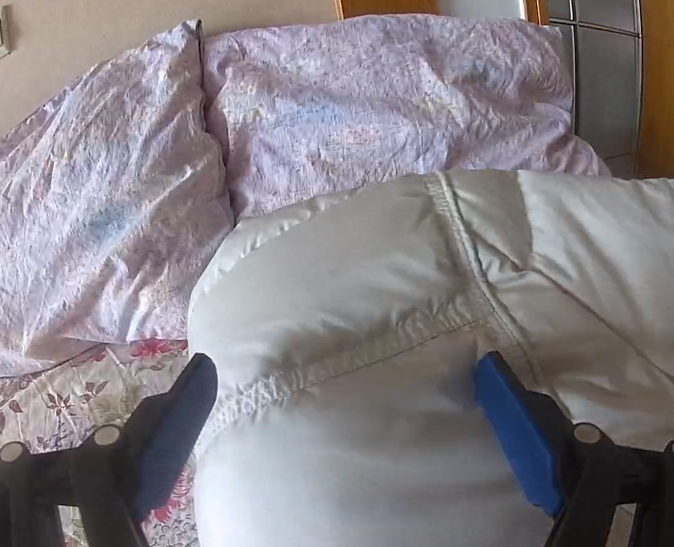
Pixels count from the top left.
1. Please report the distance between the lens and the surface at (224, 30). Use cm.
44.0 cm
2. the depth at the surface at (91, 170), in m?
0.358 m
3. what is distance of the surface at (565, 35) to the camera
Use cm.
84.7 cm
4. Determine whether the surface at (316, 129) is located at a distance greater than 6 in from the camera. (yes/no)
yes
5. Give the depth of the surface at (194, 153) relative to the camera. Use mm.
392 mm
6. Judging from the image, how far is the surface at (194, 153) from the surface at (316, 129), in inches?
5.6 in
